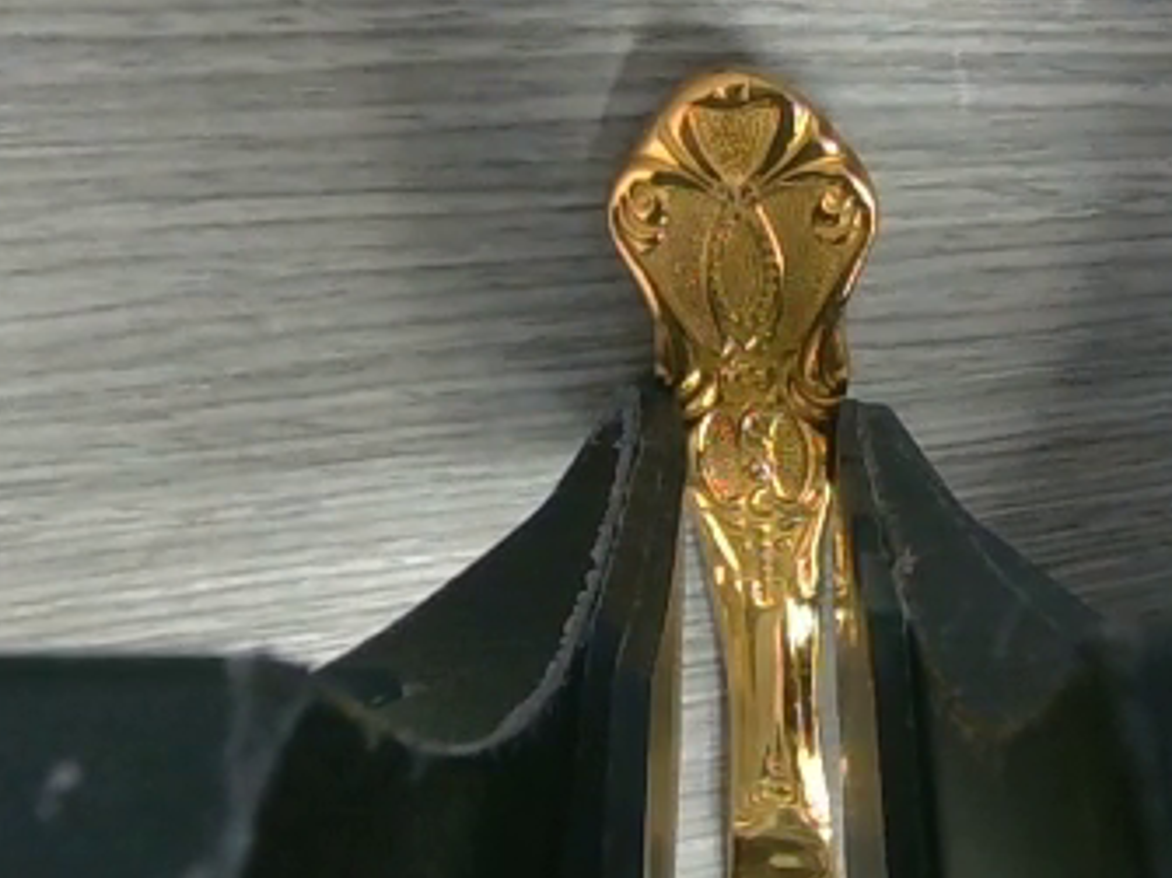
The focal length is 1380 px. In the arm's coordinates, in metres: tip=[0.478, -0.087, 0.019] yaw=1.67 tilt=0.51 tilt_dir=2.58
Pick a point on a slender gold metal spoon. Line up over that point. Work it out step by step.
Slender gold metal spoon: at (739, 204)
Going straight down, the gripper lands at: (756, 417)
Error right in the image ≈ -0.001 m
Error up in the image ≈ 0.026 m
Image right, in the arm's axes = (cos(yaw), sin(yaw)) = (cos(1.67), sin(1.67)) = (-0.099, 0.995)
Image up, in the arm's axes = (-sin(yaw), cos(yaw)) = (-0.995, -0.099)
Move = error right × image right + error up × image up = -0.001 × (-0.099, 0.995) + 0.026 × (-0.995, -0.099) = (-0.026, -0.004) m
Target = tip + move = (0.478, -0.087) + (-0.026, -0.004) = (0.452, -0.091) m
Length of the move = √((-0.026)² + (-0.004)²) = 0.026 m
Lined up before moving (within 0.02 m)? 0.026 ≥ 0.02, so no
